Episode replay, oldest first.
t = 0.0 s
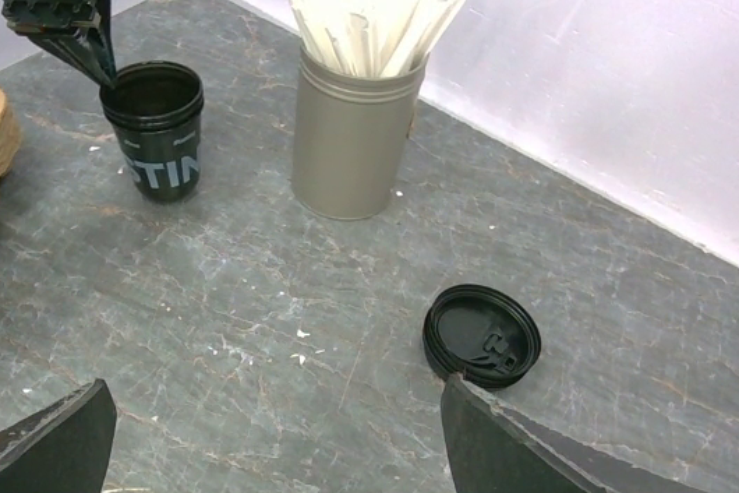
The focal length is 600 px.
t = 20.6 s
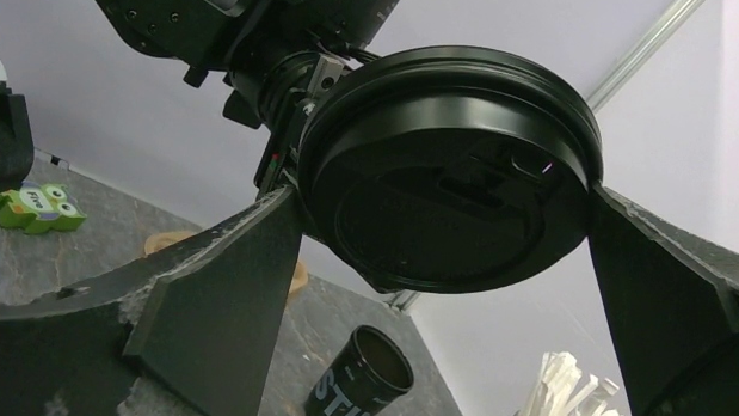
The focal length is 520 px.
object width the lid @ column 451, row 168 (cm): 8.4
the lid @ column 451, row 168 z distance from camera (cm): 13.2
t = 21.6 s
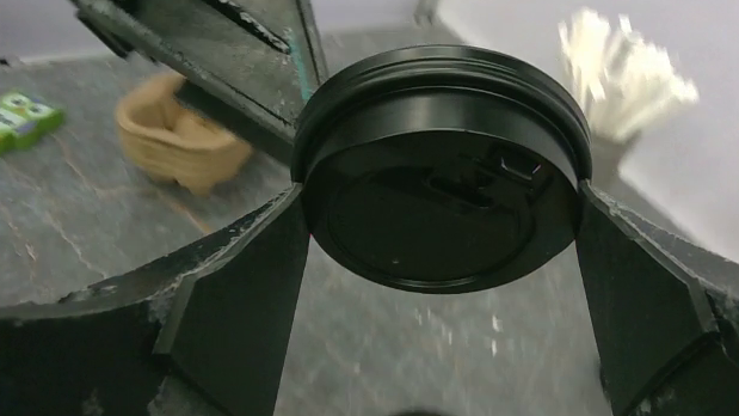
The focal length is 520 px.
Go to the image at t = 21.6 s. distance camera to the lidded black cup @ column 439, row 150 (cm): 12.4
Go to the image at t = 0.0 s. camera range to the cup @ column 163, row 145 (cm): 52.2
